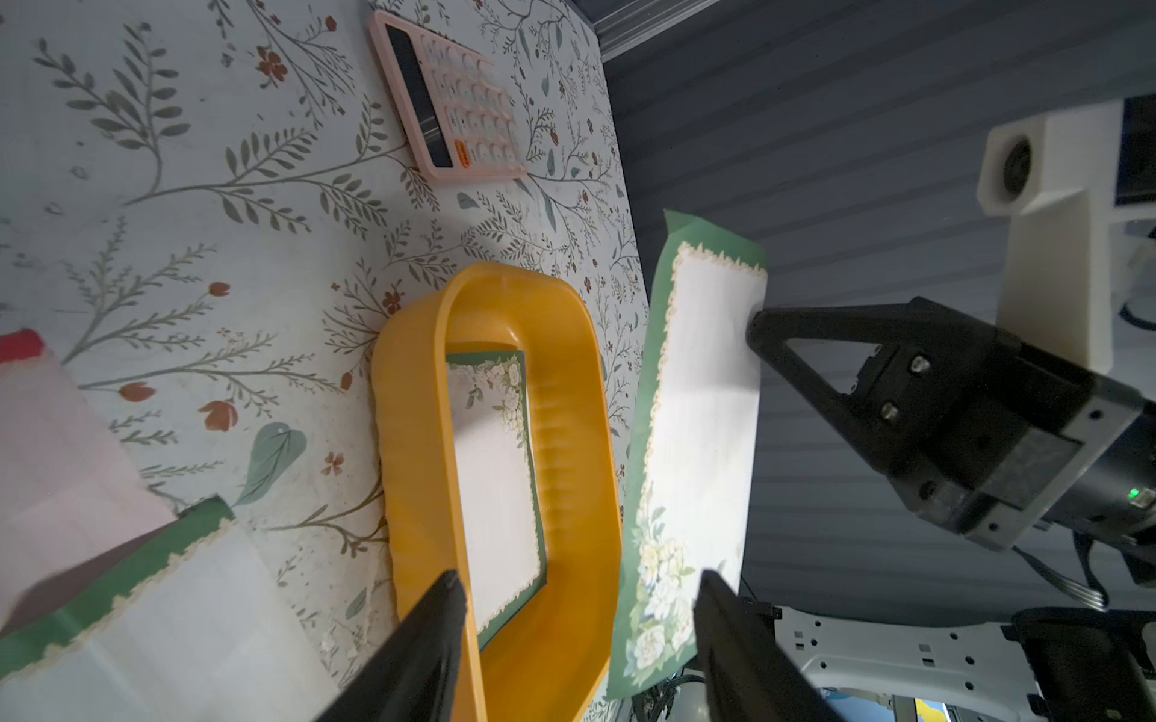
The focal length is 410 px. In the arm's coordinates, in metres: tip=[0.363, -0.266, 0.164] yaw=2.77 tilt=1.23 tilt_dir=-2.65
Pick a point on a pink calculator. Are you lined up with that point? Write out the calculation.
Pink calculator: at (451, 103)
Going straight down, the gripper lands at: (258, 559)
Gap right in the image: about 0.047 m
Gap up in the image: about 0.259 m
Image right, in the arm's axes = (cos(yaw), sin(yaw)) = (cos(2.77), sin(2.77)) = (-0.932, 0.363)
Image up, in the arm's axes = (-sin(yaw), cos(yaw)) = (-0.363, -0.932)
Move = gap right * image right + gap up * image up = 0.047 * (-0.932, 0.363) + 0.259 * (-0.363, -0.932) = (-0.138, -0.224) m
Target = tip + move = (0.363, -0.266) + (-0.138, -0.224) = (0.225, -0.490) m
Length of the move = sqrt((-0.138)^2 + (-0.224)^2) = 0.263 m
Lined up (within 0.02 m)? 0.263 >= 0.02, so no
